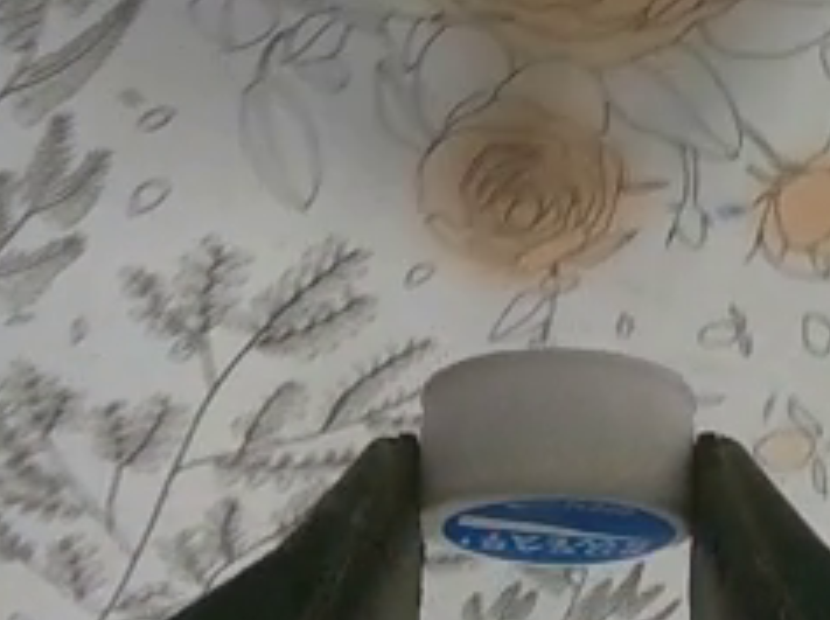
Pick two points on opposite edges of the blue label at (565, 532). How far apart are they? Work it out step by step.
Actual size ≈ 2.4 cm
Edges: (443, 532), (677, 532)
Size in the image = 677 − 443 = 234 px
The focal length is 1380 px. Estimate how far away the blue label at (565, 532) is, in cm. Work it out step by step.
Depth = focal length × actual size ÷ size in the image = 1380 × 2.4 ÷ 234 = 14.2 cm
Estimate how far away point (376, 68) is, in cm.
16.5
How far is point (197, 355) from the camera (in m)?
0.200
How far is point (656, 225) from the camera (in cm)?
18.2
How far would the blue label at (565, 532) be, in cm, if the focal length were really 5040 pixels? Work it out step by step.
Depth = focal length × actual size ÷ size in the image = 5040 × 2.4 ÷ 234 = 51.7 cm
